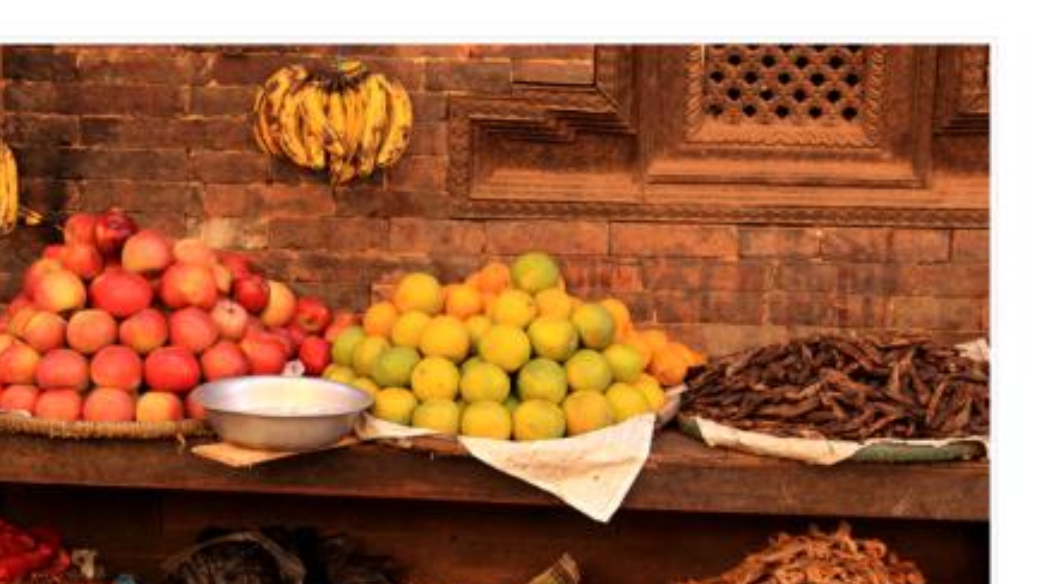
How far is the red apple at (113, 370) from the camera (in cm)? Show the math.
Edge pixels: (89, 367), (142, 367)
True size ≈ 17.0 cm
Apparent size = 142 - 89 = 53 px
Focal length ≈ 1390 px
Distance = focal length × true size / apparent size = 1390 × 17.0 / 53 = 445.8 cm
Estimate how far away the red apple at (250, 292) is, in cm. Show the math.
Edge pixels: (252, 275), (252, 313)
True size ≈ 13.4 cm
Apparent size = 313 - 275 = 38 px
Distance = focal length × true size / apparent size = 1390 × 13.4 / 38 = 490.2 cm
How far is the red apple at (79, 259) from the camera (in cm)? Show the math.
Edge pixels: (60, 260), (103, 260)
True size ≈ 14.8 cm
Apparent size = 103 - 60 = 43 px
Distance = focal length × true size / apparent size = 1390 × 14.8 / 43 = 478.4 cm
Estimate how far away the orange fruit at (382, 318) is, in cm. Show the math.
Edge pixels: (363, 316), (398, 316)
True size ≈ 11.8 cm
Apparent size = 398 - 363 = 35 px
Distance = focal length × true size / apparent size = 1390 × 11.8 / 35 = 468.6 cm
